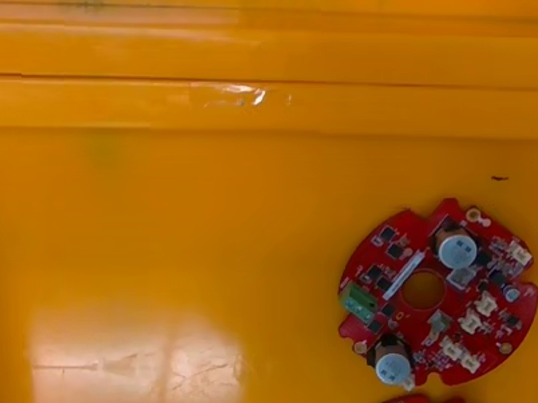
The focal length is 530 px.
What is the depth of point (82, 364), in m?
0.266
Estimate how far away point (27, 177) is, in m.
0.232
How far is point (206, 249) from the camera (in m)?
0.246
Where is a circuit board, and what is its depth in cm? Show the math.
Pixel: (481, 308)
Opposite edges: (370, 363), (505, 228)
Span in the image = √((505 - 370)² + (363 - 228)²) = 191 px
Real span ≈ 8.8 cm
Distance = focal length × real span / span in the image = 530 × 8.8 / 191 = 24.4 cm
